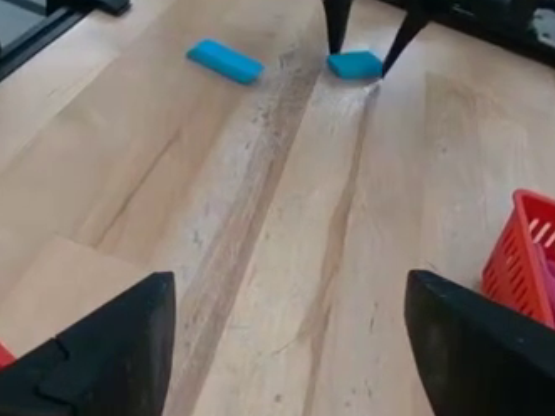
1. If the photo were rotated 180 degrees, which side would the red basket at 549,223 end up on, left or right?
left
2. Gust hitting the red basket at 549,223 on its centre-facing side: would it move right or left in the photo?
right
